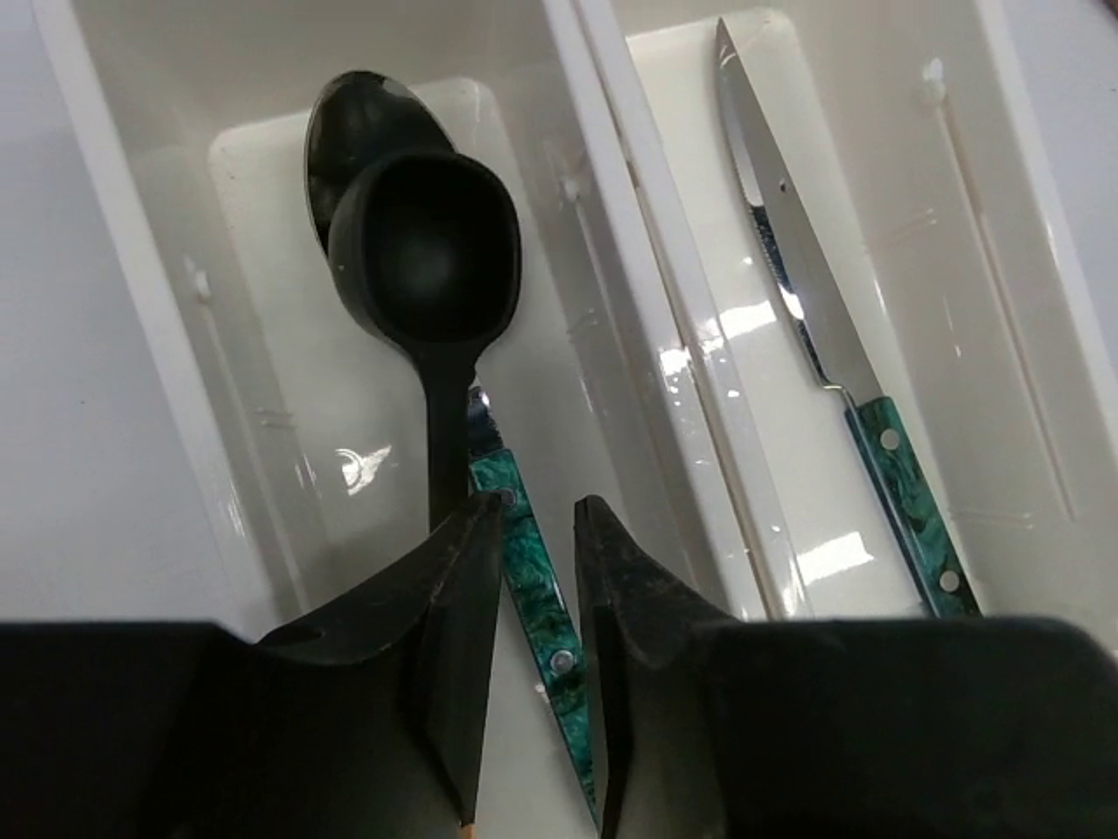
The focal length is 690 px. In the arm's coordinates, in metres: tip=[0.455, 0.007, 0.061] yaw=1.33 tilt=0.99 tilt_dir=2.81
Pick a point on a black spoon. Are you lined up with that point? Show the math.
Black spoon: at (423, 245)
Spot straight below the gripper: (525, 501)
Error right in the picture ~ -0.025 m
Error up in the picture ~ 0.057 m
Picture right, in the arm's axes = (cos(yaw), sin(yaw)) = (cos(1.33), sin(1.33)) = (0.238, 0.971)
Picture up, in the arm's axes = (-sin(yaw), cos(yaw)) = (-0.971, 0.238)
Move = error right * picture right + error up * picture up = -0.025 * (0.238, 0.971) + 0.057 * (-0.971, 0.238) = (-0.061, -0.011) m
Goal = tip + move = (0.455, 0.007) + (-0.061, -0.011) = (0.394, -0.004) m
Length of the move = sqrt((-0.061)**2 + (-0.011)**2) = 0.062 m
Lined up (within 0.02 m)? 0.062 >= 0.02, so no
